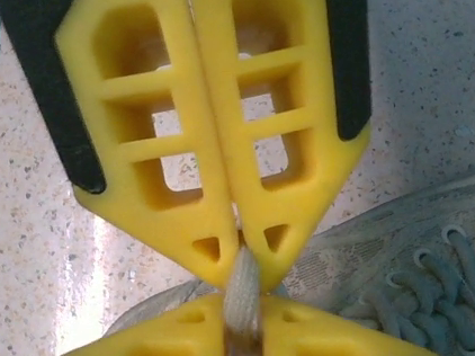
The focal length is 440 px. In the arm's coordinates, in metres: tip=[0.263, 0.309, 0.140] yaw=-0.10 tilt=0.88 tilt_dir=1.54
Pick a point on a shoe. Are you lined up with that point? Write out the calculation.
Shoe: at (472, 267)
Where the gripper would land if lowered vertically: (243, 317)
Error right in the picture ≈ 0.078 m
Error up in the picture ≈ 0.021 m
Picture right, in the arm's axes = (cos(yaw), sin(yaw)) = (cos(-0.10), sin(-0.10)) = (0.995, -0.100)
Picture up, in the arm's axes = (-sin(yaw), cos(yaw)) = (0.100, 0.995)
Move = error right × picture right + error up × picture up = 0.078 × (0.995, -0.100) + 0.021 × (0.100, 0.995) = (0.080, 0.013) m
Target = tip + move = (0.263, 0.309) + (0.080, 0.013) = (0.343, 0.322) m
Distance to move = √(0.080² + 0.013²) = 0.081 m
Lined up (within 0.02 m)? 0.081 ≥ 0.02, so no
